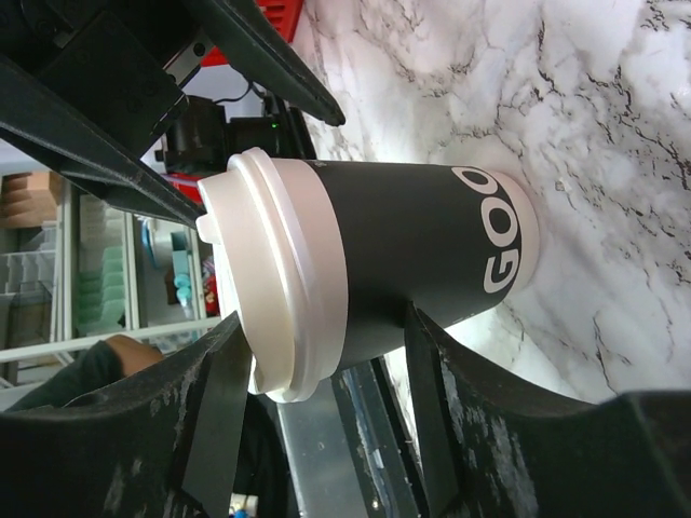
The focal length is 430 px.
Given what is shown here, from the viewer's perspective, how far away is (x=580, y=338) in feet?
0.530

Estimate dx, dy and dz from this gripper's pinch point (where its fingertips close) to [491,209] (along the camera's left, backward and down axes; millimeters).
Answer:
(-62, -15, -40)

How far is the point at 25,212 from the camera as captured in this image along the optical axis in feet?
7.365

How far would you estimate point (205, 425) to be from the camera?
3.66 inches

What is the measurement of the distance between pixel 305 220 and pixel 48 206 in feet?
8.767

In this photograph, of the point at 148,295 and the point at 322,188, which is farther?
the point at 148,295

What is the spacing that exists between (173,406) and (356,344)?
0.072 metres

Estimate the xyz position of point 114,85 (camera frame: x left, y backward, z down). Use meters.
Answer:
(0.095, -0.170, -0.071)

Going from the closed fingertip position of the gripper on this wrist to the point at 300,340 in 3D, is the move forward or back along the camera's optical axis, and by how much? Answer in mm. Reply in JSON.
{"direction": "back", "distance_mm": 26}

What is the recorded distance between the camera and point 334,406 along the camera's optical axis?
1.598 ft

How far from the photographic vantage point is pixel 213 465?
9.8cm

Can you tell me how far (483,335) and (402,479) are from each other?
189 mm

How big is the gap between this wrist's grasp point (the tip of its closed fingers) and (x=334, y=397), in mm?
361

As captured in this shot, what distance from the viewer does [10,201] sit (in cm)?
221.1

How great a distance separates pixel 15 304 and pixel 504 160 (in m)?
2.483

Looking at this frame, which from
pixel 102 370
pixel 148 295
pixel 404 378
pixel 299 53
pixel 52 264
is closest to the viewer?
pixel 404 378

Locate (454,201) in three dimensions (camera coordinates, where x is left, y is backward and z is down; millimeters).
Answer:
(-39, -157, -22)

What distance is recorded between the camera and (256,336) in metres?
0.123

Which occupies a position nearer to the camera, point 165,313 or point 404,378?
point 404,378

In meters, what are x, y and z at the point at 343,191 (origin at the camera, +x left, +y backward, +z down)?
(0.002, -0.139, -0.023)

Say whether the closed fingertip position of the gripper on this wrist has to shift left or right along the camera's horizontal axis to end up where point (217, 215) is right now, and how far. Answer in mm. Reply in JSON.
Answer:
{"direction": "left", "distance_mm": 33}

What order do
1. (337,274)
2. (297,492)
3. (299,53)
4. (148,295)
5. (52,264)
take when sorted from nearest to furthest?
(337,274)
(299,53)
(297,492)
(52,264)
(148,295)

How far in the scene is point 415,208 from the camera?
0.146m

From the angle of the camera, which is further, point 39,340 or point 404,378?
point 39,340

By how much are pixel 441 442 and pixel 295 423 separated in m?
0.682

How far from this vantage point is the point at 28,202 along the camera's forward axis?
2225 millimetres

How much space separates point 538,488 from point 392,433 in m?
0.315
